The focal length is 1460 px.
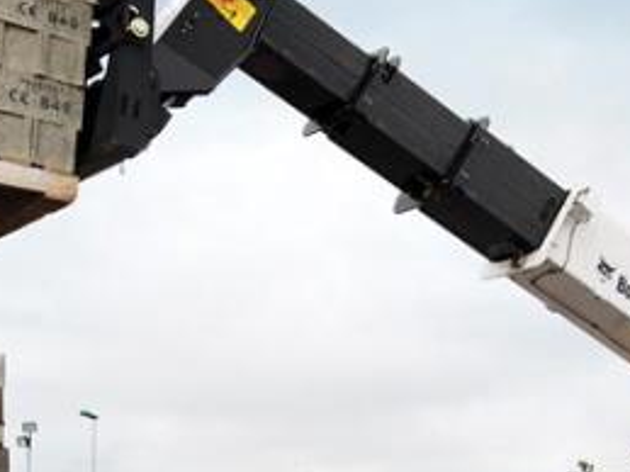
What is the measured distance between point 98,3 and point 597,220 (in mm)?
4074

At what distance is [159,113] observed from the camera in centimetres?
894

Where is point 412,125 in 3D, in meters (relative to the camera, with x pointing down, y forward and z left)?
(-0.77, 10.27, -0.68)

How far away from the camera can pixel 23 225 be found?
28.3 ft

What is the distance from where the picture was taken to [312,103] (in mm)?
10126

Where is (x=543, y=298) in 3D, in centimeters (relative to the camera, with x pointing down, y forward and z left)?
(47, 1100, -174)

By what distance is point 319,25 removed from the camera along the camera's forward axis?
10079mm

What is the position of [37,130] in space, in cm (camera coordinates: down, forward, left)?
(-56, 815, 149)

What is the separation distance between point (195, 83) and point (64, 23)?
117 cm

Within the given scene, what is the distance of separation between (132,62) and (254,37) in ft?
3.82

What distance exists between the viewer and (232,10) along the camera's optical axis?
31.5 ft

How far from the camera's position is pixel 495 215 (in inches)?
411

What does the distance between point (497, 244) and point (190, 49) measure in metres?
2.74

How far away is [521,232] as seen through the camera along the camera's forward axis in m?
10.5

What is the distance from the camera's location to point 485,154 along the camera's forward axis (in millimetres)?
10482

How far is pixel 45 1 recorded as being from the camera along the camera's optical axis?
8300mm
